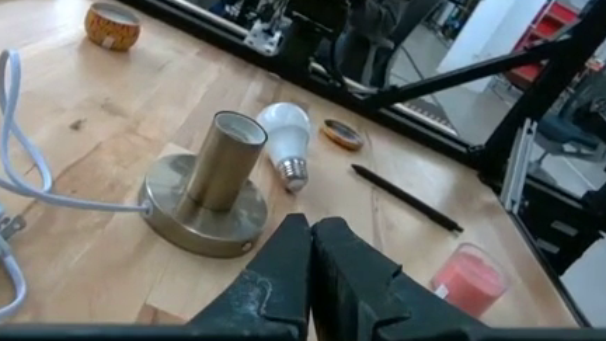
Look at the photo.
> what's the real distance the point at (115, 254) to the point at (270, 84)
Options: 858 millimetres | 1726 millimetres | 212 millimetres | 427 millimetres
427 millimetres
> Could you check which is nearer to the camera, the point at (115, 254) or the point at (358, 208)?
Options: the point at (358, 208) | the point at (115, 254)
the point at (115, 254)
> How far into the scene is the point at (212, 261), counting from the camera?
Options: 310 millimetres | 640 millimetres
310 millimetres
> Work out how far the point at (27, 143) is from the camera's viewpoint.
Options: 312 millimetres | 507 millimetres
312 millimetres
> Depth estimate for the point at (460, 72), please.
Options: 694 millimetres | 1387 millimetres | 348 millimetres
694 millimetres
